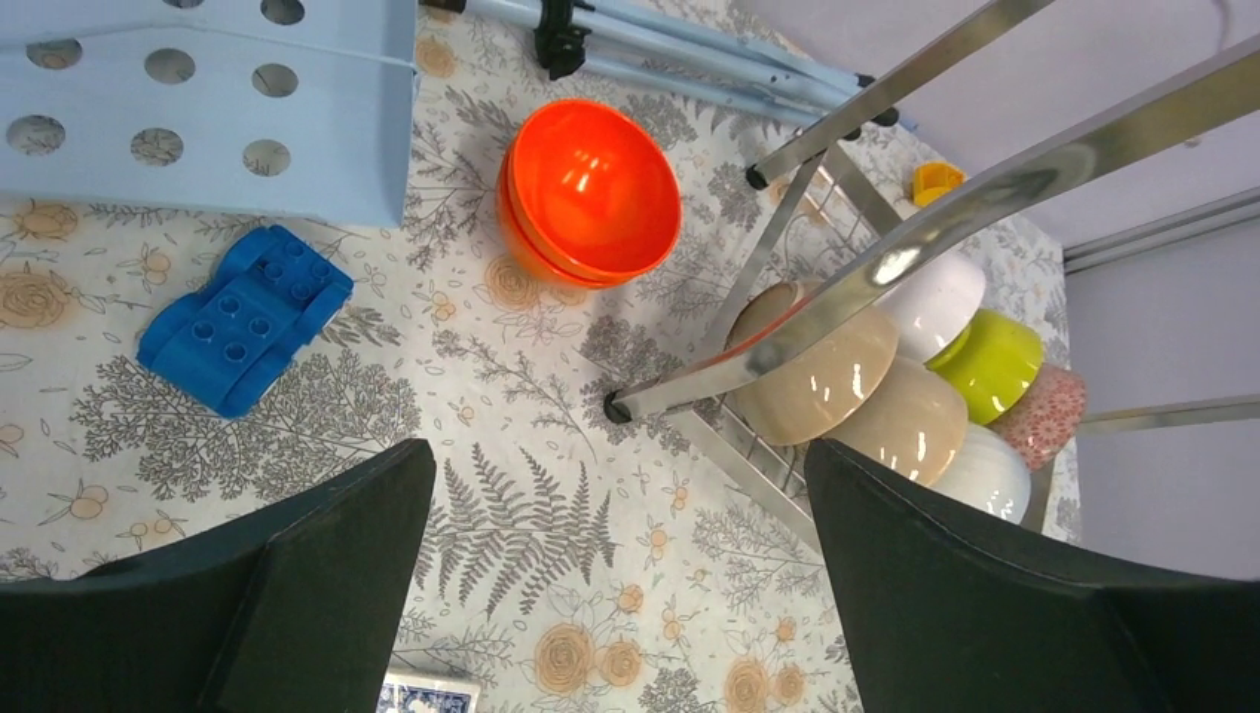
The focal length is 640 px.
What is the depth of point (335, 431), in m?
0.345
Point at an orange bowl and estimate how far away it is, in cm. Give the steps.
Pixel: (592, 184)
Opposite edges: (550, 104), (635, 275)
Size in pixels = √((635 − 550)² + (275 − 104)²) = 191 px
Real size ≈ 11.1 cm
Depth = focal length × real size ÷ size in pixels = 640 × 11.1 ÷ 191 = 37.2 cm
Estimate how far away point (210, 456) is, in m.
0.313
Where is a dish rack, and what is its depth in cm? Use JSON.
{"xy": [1210, 95], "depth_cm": 20.1}
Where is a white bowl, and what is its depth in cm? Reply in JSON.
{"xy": [929, 303], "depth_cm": 45.1}
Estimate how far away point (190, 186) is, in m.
0.277
